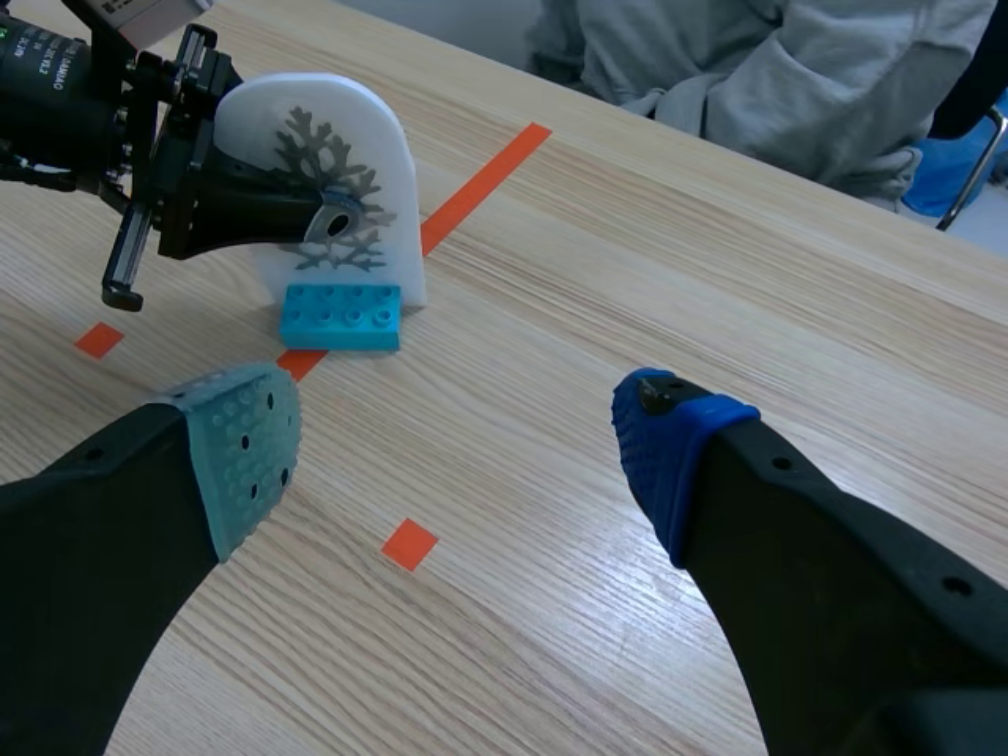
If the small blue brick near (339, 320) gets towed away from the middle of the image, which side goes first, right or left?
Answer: left
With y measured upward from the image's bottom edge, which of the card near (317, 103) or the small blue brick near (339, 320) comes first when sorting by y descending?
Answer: the card
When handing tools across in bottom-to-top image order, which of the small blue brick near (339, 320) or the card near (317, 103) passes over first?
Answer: the small blue brick
